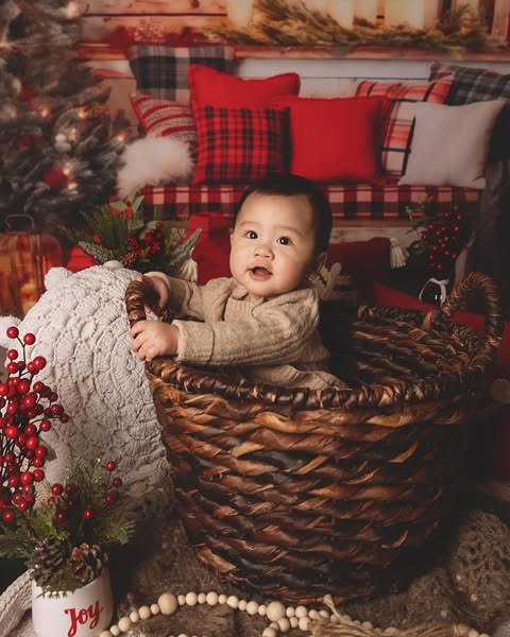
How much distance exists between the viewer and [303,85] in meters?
3.22

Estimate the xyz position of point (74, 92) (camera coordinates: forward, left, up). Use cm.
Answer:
(309, 84, 106)

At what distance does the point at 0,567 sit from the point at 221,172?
81.0 inches

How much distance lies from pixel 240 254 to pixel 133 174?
2.01 metres

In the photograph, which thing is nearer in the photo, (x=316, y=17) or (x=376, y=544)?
(x=376, y=544)

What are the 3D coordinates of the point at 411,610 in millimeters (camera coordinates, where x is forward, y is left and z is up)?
(877, -208, -388)

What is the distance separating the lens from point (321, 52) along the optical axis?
125 inches

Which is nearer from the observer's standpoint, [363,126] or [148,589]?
[148,589]

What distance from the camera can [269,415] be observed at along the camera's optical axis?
725 millimetres

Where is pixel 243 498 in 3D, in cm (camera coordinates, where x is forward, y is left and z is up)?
(80, 1, -22)

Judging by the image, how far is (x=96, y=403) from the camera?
1.06 meters

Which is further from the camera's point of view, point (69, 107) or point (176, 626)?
point (69, 107)

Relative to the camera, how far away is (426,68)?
322cm

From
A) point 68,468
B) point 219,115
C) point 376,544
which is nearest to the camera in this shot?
point 376,544

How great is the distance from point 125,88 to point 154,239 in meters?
2.11

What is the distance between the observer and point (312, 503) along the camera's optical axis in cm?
77

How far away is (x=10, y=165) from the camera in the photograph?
9.70 ft

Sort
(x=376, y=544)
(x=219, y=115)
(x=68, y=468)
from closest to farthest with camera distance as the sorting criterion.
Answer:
(x=376, y=544)
(x=68, y=468)
(x=219, y=115)

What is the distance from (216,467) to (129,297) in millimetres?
257

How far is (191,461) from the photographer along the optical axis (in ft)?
2.75

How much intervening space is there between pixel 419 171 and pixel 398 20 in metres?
0.85

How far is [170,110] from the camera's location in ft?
9.57

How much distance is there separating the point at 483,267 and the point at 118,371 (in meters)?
1.93
